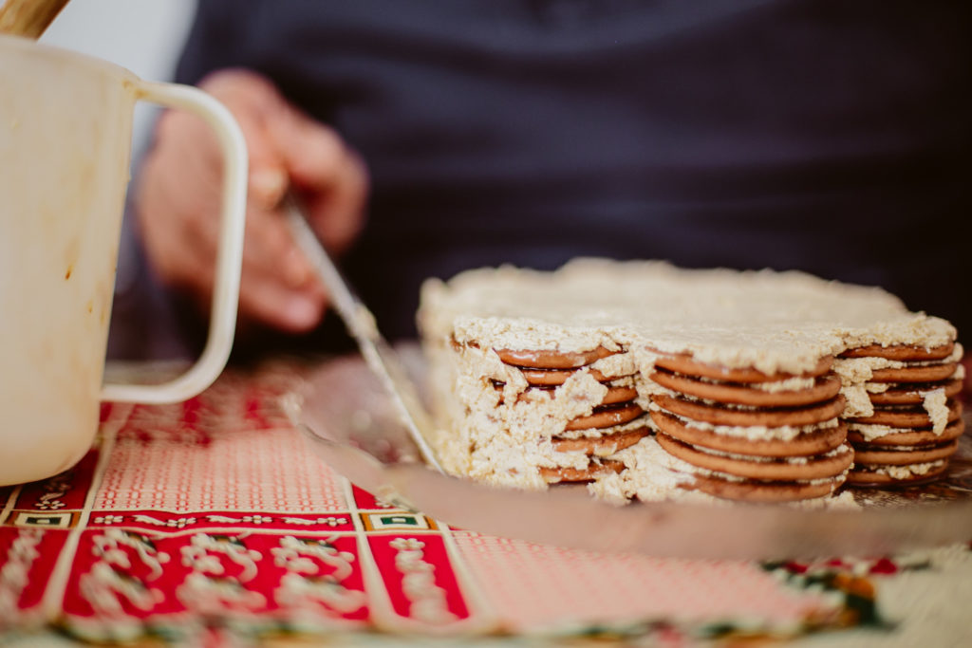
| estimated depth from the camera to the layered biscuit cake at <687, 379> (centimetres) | 28.5 |
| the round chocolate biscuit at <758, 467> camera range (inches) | 10.9 |
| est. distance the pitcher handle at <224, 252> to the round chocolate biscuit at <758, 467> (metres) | 0.188 |
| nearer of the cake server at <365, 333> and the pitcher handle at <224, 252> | pitcher handle |
